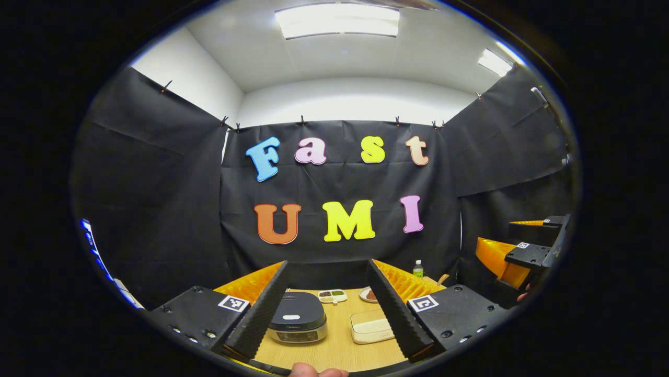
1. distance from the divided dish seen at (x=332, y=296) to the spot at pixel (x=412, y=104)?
2.52 meters.
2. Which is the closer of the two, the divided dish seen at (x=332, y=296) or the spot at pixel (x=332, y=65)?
The divided dish seen at (x=332, y=296).
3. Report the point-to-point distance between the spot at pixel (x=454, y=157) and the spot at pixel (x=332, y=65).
2.14 meters.
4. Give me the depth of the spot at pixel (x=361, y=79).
2.02 meters.
